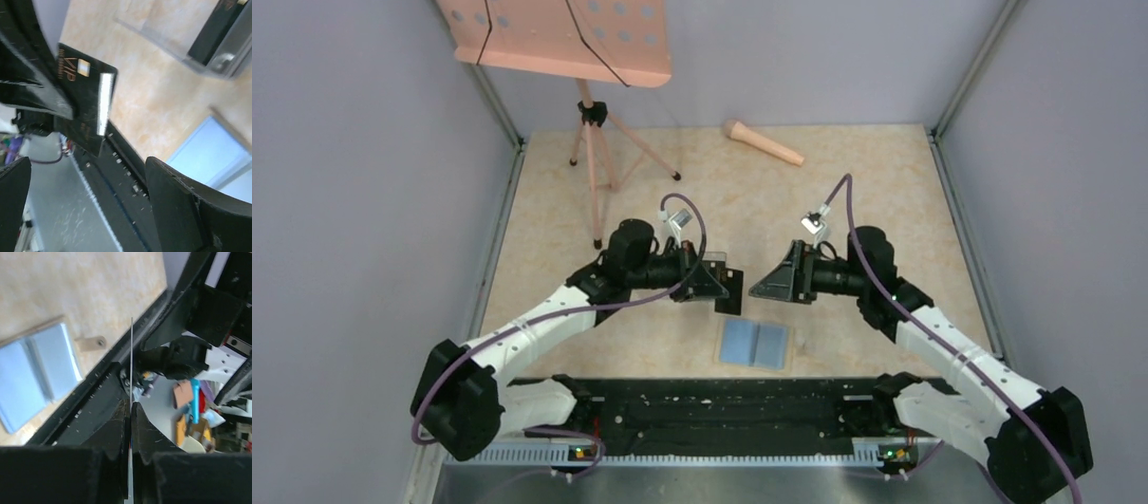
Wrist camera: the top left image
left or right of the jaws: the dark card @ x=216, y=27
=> right
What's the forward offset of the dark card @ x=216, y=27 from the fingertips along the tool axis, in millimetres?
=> 162 mm
